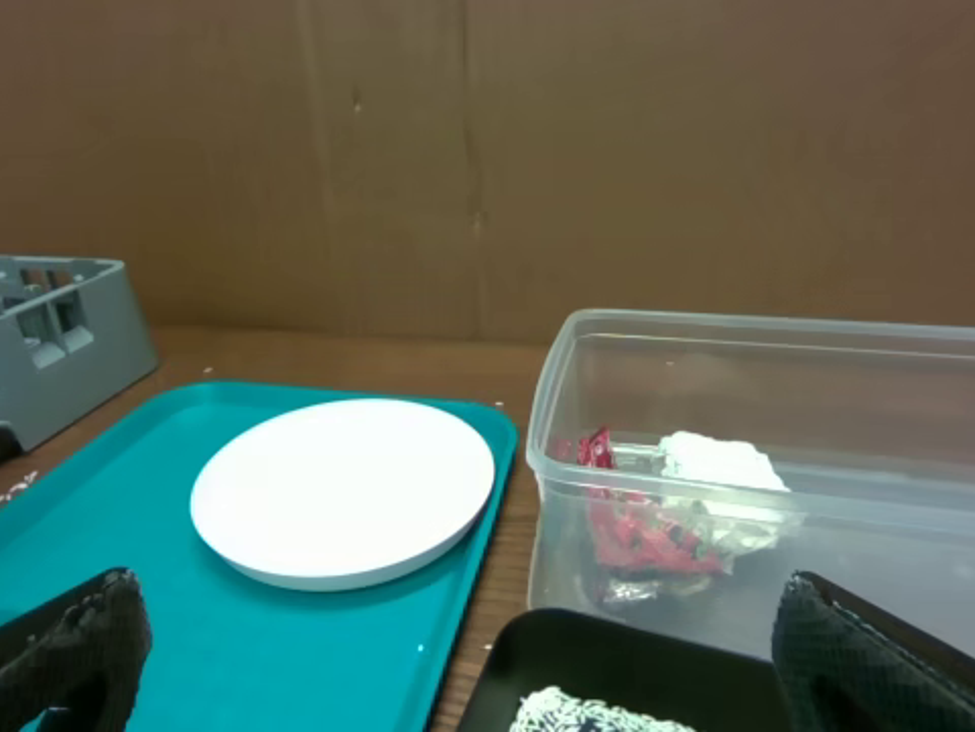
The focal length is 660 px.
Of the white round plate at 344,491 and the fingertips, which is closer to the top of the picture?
The white round plate at 344,491 is nearer the top of the picture than the fingertips.
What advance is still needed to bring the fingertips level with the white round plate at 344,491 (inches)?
Still 10.8 in.
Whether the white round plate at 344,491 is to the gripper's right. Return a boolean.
false
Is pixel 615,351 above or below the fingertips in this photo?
Pixel 615,351 appears above the fingertips in the photo.
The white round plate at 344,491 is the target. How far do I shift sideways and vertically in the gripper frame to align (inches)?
Move 2.9 in left and 6.9 in down.
